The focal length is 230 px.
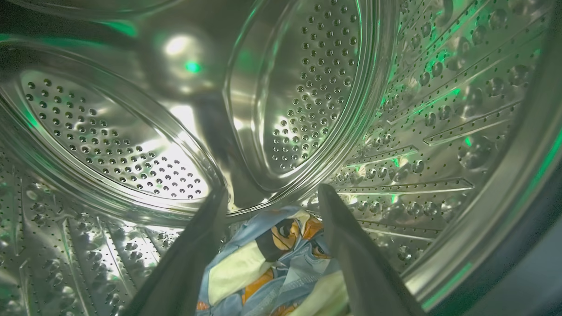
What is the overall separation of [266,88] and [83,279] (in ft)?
1.055

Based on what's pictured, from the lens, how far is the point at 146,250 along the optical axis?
1.073 feet

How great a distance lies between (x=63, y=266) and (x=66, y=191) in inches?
4.24

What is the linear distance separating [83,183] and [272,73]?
1.041 ft

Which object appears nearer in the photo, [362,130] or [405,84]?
[405,84]

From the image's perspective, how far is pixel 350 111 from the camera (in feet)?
1.064

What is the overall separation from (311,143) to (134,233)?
29.9cm

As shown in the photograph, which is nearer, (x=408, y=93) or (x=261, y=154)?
(x=408, y=93)

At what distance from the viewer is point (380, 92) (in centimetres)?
29.7

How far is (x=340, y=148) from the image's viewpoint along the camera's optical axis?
0.349 m

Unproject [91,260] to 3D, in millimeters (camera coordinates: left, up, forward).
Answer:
(243, -132, 283)

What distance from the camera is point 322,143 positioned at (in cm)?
34.9

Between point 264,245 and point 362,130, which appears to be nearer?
point 264,245

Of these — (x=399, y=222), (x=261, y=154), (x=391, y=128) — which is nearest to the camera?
(x=399, y=222)

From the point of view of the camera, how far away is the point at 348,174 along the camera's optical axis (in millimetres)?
325

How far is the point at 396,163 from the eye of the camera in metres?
0.250

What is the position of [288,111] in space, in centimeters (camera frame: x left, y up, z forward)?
(-1.1, 6.5, 32.2)

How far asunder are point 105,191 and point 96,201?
19 millimetres

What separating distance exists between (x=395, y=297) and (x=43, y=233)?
39.0cm

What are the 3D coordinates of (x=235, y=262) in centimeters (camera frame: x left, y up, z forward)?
(4.2, -9.8, 21.4)

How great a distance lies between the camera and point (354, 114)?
0.323 metres

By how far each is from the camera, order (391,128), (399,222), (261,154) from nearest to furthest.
1. (399,222)
2. (391,128)
3. (261,154)

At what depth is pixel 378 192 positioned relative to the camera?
261mm
